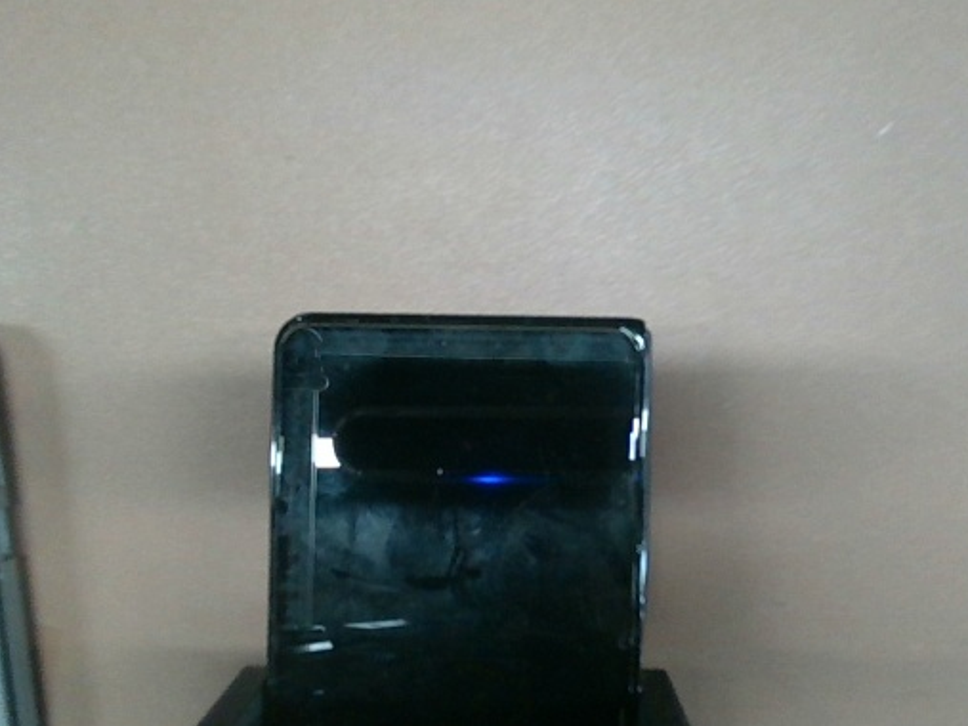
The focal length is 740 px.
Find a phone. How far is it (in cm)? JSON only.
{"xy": [459, 459], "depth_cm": 12.5}
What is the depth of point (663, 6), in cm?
14.3
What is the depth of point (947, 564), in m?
0.15
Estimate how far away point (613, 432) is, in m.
0.13
